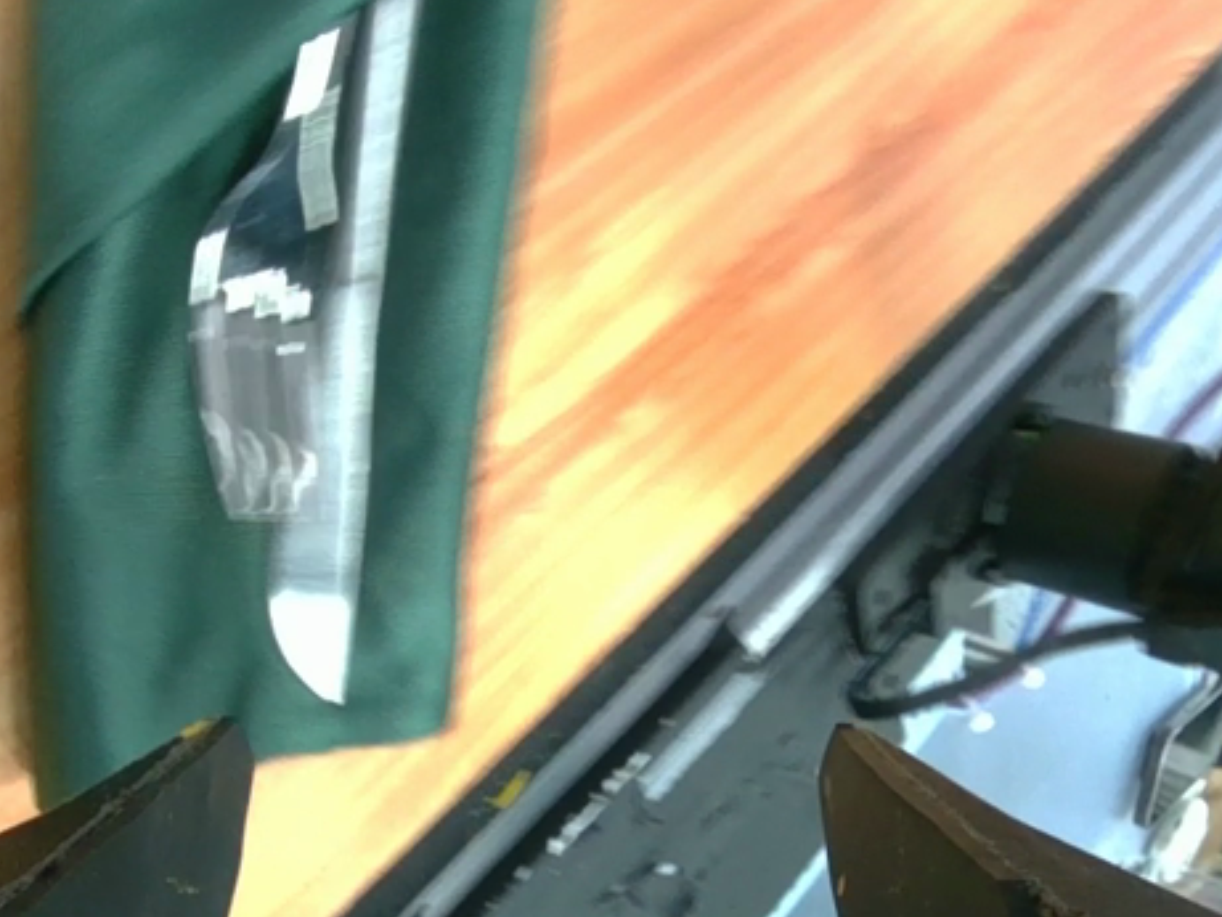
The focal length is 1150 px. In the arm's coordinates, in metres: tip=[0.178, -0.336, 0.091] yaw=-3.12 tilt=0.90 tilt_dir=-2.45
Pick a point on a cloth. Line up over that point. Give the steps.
Cloth: pixel (168, 38)
Going straight down, the gripper lands at: (256, 607)
Error right in the picture ≈ -0.007 m
Error up in the picture ≈ 0.086 m
Picture right, in the arm's axes = (cos(yaw), sin(yaw)) = (cos(-3.12), sin(-3.12)) = (-1.000, -0.022)
Picture up, in the arm's axes = (-sin(yaw), cos(yaw)) = (0.022, -1.000)
Move = error right × picture right + error up × picture up = -0.007 × (-1.000, -0.022) + 0.086 × (0.022, -1.000) = (0.009, -0.086) m
Goal = tip + move = (0.178, -0.336) + (0.009, -0.086) = (0.187, -0.422) m
Distance to move = √(0.009² + (-0.086)²) = 0.086 m
Already lined up (within 0.02 m)? 0.086 ≥ 0.02, so no
